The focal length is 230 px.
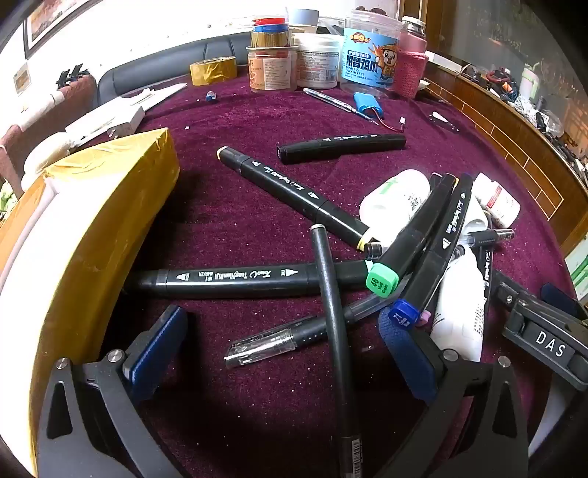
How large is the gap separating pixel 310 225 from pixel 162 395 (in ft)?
0.431

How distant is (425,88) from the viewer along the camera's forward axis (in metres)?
0.357

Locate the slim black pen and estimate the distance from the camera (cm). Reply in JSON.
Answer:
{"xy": [330, 305], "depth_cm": 9.3}

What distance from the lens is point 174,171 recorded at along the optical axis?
0.150 metres

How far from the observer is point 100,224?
0.085 m

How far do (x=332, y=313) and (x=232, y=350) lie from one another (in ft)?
0.156

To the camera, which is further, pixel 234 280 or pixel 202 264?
pixel 202 264

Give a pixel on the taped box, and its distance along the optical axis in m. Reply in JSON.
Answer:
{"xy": [110, 205], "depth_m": 0.091}

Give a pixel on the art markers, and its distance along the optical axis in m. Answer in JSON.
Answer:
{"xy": [235, 281], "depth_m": 0.105}

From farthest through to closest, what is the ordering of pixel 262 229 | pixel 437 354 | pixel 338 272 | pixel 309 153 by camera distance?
pixel 309 153, pixel 262 229, pixel 338 272, pixel 437 354

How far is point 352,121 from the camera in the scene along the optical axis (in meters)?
0.242

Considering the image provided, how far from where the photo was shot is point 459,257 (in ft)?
0.338

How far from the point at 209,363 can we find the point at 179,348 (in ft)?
0.058

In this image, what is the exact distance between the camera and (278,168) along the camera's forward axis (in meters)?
0.180

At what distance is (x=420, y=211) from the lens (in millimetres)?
102

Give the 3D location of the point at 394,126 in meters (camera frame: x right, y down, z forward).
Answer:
(0.145, -0.150, 0.241)

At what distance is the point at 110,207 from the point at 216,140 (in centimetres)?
15.0

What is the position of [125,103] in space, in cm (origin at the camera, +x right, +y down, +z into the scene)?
(-36.4, -32.2, 35.6)

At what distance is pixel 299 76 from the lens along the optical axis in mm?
304

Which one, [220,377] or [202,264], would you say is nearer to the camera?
[220,377]
